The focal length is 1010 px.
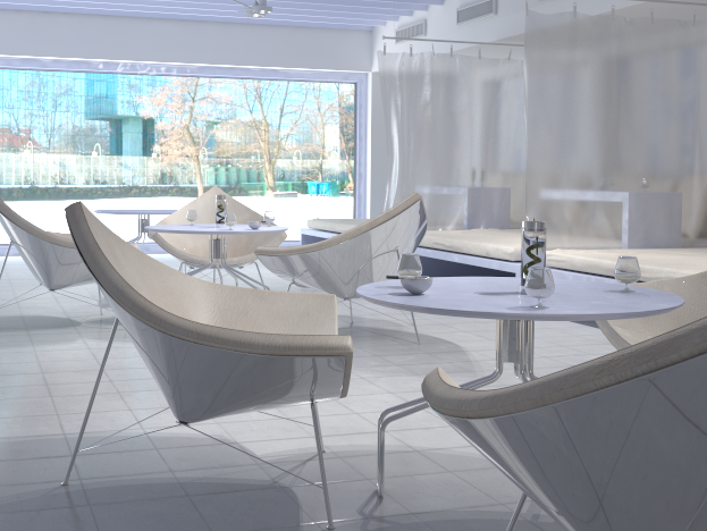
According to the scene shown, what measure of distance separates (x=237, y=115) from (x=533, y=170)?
6.82 m

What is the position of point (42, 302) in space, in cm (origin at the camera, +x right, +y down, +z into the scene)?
(-201, 24, 645)

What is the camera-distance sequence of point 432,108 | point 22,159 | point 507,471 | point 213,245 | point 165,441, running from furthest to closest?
1. point 22,159
2. point 432,108
3. point 213,245
4. point 165,441
5. point 507,471

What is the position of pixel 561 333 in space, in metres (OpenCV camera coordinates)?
(1.12, 0.36, 5.50)

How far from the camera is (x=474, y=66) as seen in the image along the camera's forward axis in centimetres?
843

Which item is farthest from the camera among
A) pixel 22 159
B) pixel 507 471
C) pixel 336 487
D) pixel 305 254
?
pixel 22 159

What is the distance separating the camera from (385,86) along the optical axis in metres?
8.21

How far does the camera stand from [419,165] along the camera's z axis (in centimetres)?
835

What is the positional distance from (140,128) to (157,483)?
977 centimetres

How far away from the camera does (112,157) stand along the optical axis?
1191 cm

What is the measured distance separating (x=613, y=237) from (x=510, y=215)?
228cm

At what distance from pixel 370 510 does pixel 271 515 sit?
9.8 inches

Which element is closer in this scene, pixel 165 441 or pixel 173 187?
pixel 165 441

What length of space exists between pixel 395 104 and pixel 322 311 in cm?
538

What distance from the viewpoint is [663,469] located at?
1443 mm

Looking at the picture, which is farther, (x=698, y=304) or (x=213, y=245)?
(x=213, y=245)

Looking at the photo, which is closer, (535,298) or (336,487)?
(535,298)

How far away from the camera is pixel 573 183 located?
6294 mm

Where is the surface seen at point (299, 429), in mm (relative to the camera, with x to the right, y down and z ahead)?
(-180, 537, 3325)

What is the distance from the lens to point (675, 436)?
1.40 metres

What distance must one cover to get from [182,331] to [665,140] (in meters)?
5.01

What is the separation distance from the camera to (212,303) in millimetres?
3017

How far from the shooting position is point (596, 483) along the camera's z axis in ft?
4.90
